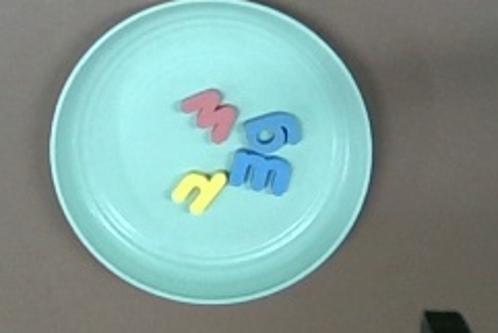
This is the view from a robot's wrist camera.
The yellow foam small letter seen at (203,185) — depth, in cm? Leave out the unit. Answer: 52
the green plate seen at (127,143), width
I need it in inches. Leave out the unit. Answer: 8
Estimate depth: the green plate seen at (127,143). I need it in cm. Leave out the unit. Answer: 52
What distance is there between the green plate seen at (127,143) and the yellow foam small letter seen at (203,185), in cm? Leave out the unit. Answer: 6
